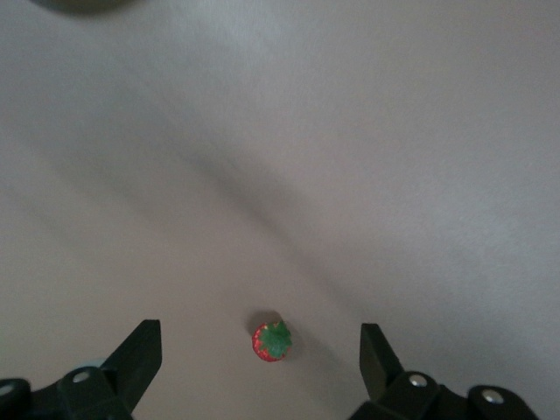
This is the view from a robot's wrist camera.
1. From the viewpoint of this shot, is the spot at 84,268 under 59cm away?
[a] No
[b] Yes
[b]
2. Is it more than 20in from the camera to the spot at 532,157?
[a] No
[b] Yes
[a]
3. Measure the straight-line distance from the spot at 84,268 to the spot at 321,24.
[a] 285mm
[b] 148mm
[a]
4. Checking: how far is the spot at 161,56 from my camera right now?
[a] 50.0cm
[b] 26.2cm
[b]
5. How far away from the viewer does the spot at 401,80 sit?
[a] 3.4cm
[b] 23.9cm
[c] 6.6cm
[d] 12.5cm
[b]
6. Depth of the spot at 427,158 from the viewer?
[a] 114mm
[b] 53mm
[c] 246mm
[c]
